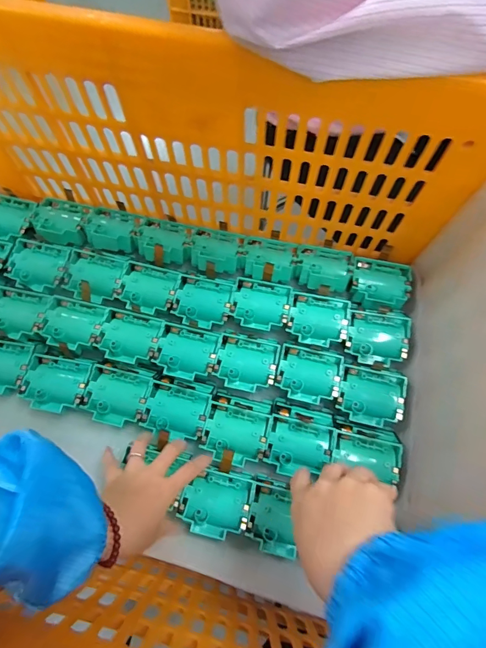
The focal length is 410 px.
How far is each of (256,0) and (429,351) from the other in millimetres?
386

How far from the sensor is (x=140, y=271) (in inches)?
21.21

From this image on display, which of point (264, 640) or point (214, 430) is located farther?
point (214, 430)

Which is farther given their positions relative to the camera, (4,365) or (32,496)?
(4,365)

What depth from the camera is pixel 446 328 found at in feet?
1.462

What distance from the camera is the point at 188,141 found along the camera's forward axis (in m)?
0.419

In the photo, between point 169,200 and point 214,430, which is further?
point 169,200

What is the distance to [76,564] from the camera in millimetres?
297

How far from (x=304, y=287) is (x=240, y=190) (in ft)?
0.513

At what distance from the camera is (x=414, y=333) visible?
51.4 cm

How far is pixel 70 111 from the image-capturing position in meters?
0.415

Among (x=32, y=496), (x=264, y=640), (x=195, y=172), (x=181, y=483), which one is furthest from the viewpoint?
(x=195, y=172)

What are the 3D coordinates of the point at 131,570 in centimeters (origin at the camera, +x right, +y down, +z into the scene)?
(-12.0, 26.5, 44.3)

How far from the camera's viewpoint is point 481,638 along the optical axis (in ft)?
0.550

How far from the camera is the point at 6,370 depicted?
0.493 meters

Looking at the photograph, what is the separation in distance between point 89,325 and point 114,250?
0.372 ft

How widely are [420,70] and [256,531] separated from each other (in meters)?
0.438

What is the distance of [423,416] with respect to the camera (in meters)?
0.462

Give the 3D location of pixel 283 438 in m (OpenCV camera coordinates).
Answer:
(0.046, 0.131, 0.470)

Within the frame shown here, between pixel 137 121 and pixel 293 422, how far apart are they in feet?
1.192

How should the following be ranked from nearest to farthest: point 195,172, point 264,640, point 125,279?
point 264,640 < point 195,172 < point 125,279

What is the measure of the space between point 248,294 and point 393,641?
0.393m

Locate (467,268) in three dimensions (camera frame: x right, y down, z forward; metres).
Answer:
(0.226, -0.056, 0.412)
